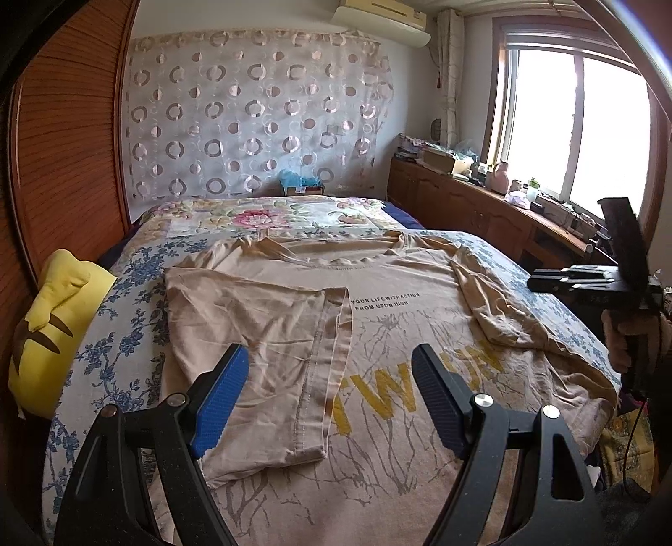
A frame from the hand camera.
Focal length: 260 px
the beige cotton T-shirt at pixel (420, 336) camera distance (mm): 235
distance camera to the point at (370, 325) (mm): 243
the point at (287, 110) vs the point at (374, 303) depth delta (mm): 1420
the point at (433, 379) z-depth (mm): 88
greater camera distance (the point at (539, 381), the point at (188, 124)): point at (188, 124)
